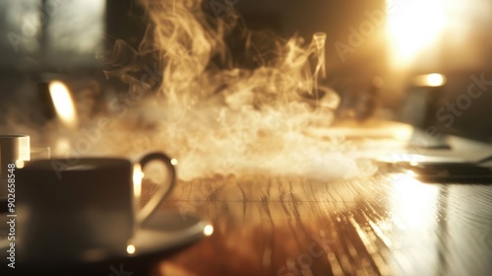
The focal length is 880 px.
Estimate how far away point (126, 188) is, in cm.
59.6
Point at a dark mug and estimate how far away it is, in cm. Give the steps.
Location: (83, 206)
Edges: (18, 224), (175, 178)
Apparent size = sqrt((175 - 18)^2 + (224 - 178)^2) = 164 px
Actual size: about 10.7 cm
Distance = focal length * actual size / apparent size = 880 * 10.7 / 164 = 57.4 cm
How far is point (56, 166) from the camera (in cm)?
58.7
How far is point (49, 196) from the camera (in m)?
0.576
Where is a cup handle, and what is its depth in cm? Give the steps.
Location: (162, 187)
Edges: (141, 223), (164, 154)
Apparent size = sqrt((164 - 141)^2 + (223 - 154)^2) = 73 px
Actual size: about 5.3 cm
Distance = focal length * actual size / apparent size = 880 * 5.3 / 73 = 63.9 cm
